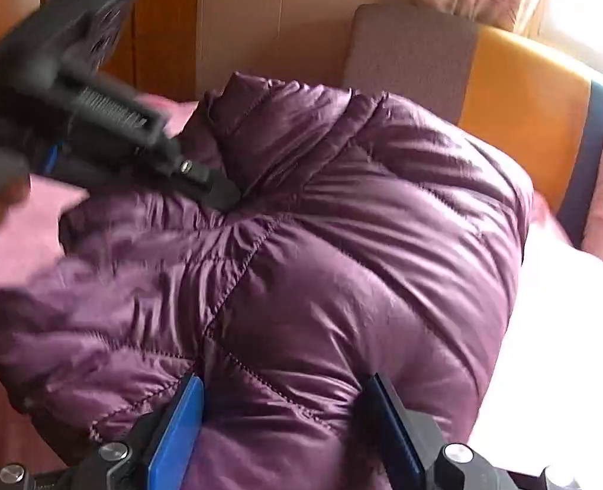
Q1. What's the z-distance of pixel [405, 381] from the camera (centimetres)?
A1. 11.5

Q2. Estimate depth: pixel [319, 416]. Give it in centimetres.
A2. 10.3

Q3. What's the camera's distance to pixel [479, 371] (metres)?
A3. 0.120

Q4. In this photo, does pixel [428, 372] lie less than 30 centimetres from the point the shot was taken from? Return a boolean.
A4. true

